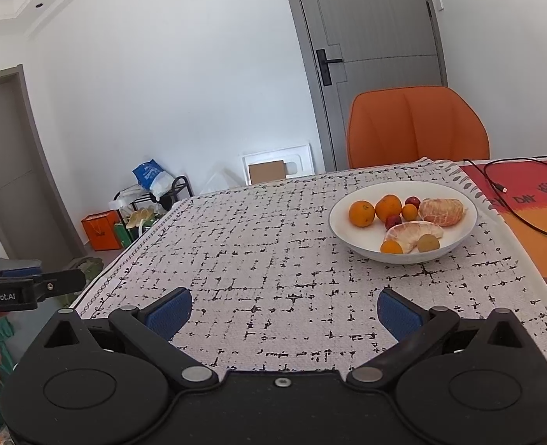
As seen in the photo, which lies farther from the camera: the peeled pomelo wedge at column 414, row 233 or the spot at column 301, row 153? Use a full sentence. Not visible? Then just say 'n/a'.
In this photo, of the peeled pomelo wedge at column 414, row 233 and the spot at column 301, row 153, the more distant one is the spot at column 301, row 153.
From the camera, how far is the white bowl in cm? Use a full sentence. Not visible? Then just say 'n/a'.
The range from the camera to the white bowl is 29.0 cm.
